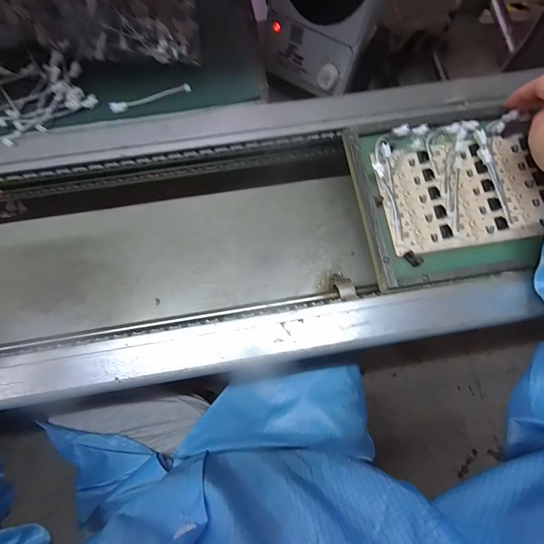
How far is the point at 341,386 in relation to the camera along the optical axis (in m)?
0.481

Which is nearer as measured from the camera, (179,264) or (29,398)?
(29,398)

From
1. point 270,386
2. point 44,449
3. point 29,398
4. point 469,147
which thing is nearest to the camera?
point 29,398

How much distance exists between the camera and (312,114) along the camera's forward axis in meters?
0.355

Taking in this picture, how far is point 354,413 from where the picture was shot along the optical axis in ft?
1.570

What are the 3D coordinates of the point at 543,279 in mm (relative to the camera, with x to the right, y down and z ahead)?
(266, 8, 278)

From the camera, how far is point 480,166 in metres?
0.337

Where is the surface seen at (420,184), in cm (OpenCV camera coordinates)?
(17.5, -10.3, 33.4)

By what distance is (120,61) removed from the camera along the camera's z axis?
0.357 m

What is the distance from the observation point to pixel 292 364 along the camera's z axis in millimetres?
490

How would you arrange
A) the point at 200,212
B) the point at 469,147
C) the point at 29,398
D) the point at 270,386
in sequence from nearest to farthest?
the point at 29,398, the point at 469,147, the point at 200,212, the point at 270,386

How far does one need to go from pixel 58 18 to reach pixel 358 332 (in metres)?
0.511

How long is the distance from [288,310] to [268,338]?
1.38 inches

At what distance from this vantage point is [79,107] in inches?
13.69

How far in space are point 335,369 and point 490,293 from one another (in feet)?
0.897

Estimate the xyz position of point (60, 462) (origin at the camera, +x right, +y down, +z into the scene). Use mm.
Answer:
(-674, 607, 901)

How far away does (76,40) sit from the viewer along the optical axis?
0.351 metres

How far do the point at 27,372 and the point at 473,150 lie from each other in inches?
21.31

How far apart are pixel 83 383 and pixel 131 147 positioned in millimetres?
265

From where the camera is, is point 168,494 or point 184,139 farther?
point 184,139

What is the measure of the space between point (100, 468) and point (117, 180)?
16.61 inches

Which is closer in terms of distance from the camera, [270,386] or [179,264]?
[179,264]

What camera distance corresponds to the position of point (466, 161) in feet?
1.120
